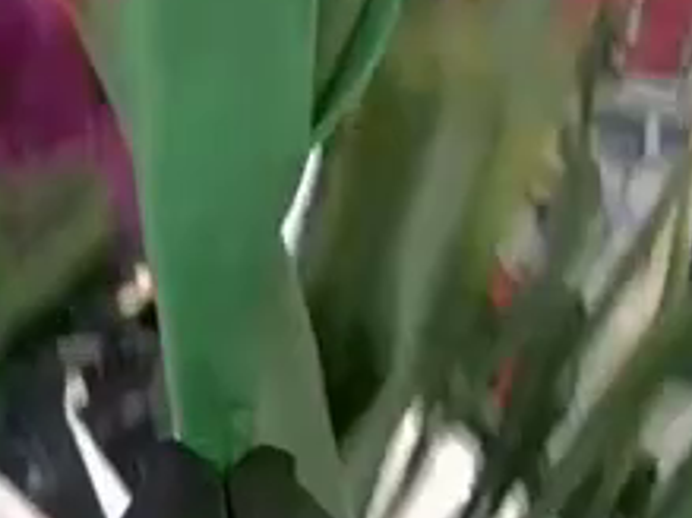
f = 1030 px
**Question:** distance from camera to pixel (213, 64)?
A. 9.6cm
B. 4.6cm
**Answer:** A.

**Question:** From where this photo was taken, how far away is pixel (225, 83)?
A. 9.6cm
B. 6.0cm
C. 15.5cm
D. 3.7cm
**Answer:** A.

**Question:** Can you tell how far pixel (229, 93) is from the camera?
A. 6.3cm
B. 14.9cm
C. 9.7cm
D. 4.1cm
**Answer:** C.

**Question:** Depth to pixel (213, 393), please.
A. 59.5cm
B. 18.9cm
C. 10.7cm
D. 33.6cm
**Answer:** C.

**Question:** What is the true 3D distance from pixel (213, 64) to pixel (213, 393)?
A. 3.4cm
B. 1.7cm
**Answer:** A.

